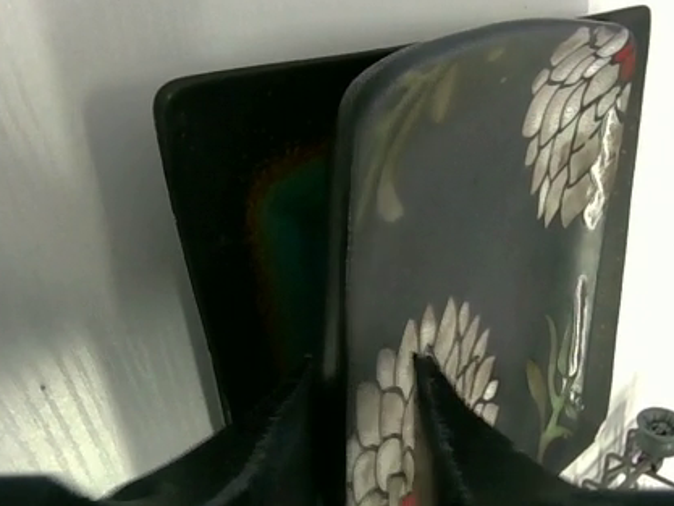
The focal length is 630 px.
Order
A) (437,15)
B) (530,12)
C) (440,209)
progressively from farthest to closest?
(530,12) → (437,15) → (440,209)

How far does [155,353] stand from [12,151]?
5.8cm

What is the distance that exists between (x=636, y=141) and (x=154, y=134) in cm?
19.2

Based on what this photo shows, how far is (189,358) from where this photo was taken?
0.172 m

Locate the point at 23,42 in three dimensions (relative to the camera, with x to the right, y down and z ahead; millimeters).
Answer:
(-61, -41, 133)

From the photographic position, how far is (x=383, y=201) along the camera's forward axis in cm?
15.6

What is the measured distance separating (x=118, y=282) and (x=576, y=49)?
0.510 ft

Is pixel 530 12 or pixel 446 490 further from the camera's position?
pixel 530 12

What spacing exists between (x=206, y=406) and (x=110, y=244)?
2.15 inches

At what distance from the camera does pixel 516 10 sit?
0.743 ft

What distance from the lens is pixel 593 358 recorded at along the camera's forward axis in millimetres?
283

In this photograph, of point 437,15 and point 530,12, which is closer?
point 437,15

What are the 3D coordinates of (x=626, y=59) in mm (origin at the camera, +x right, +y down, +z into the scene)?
(106, -71, 225)

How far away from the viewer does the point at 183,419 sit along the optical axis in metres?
0.175

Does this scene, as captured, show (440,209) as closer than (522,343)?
Yes

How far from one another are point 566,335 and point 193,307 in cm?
16.7

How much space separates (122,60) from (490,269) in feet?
0.420

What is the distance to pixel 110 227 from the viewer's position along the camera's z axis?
15.1 cm

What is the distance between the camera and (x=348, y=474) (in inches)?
5.43

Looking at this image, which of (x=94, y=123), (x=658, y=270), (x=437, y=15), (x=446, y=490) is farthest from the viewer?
(x=658, y=270)

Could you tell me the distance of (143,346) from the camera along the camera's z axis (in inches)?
6.40

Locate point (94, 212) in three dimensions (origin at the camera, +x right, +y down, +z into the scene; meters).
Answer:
(-0.054, -0.009, 0.148)

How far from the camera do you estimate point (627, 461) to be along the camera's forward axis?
38.7 cm
